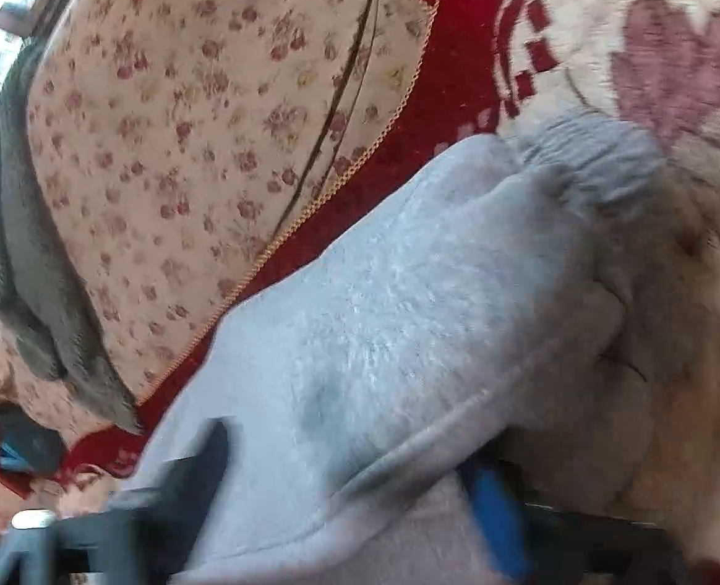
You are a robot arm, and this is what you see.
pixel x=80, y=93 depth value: 38.6 centimetres.
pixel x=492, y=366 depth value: 8.3 centimetres.
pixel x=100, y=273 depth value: 53.1 centimetres.
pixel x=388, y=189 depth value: 38.7 centimetres.
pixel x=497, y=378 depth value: 8.2 centimetres.
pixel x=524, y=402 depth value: 8.2 centimetres.
